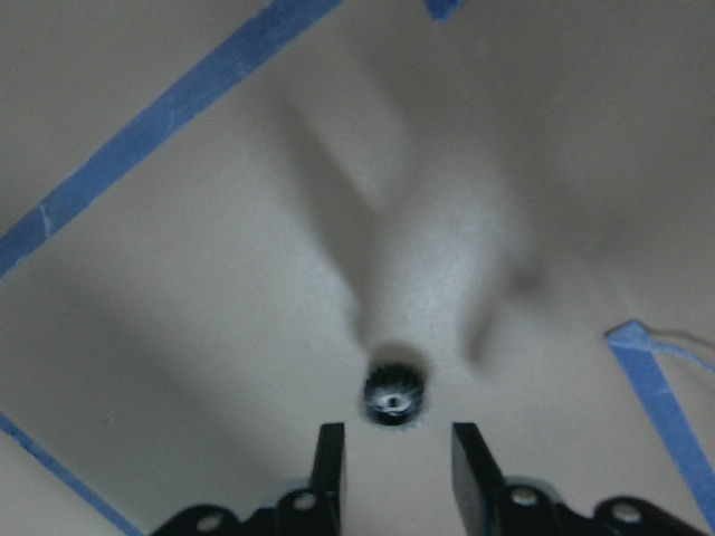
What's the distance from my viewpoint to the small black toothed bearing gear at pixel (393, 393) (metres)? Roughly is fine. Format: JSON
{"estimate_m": 0.18}

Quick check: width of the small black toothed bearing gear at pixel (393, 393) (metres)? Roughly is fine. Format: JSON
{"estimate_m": 0.02}

